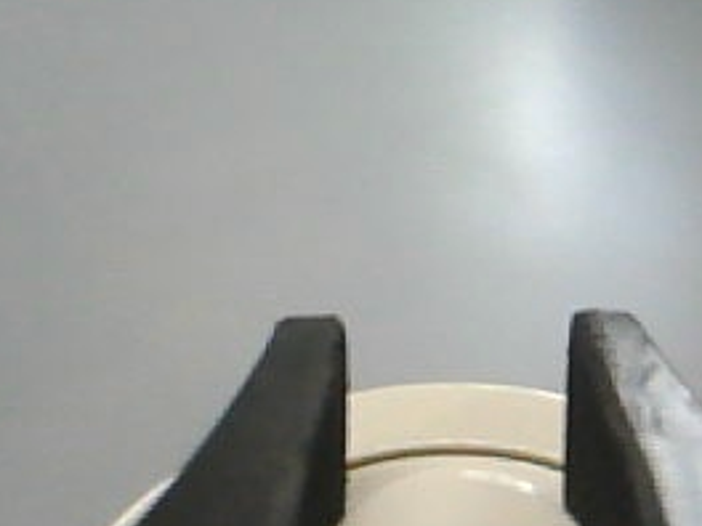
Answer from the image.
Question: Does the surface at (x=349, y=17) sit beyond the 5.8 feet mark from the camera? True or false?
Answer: True.

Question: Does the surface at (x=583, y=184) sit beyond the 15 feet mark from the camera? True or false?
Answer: False.

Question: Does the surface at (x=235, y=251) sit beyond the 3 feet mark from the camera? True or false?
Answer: True.

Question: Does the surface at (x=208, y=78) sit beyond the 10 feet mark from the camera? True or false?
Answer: False.

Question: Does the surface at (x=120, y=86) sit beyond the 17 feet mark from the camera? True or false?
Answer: False.

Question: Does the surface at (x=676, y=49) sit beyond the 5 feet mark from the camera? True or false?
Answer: True.

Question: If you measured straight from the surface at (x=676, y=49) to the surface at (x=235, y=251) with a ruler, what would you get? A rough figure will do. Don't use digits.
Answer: Three feet.

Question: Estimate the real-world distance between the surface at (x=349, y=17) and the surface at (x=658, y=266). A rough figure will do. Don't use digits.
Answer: Three feet.

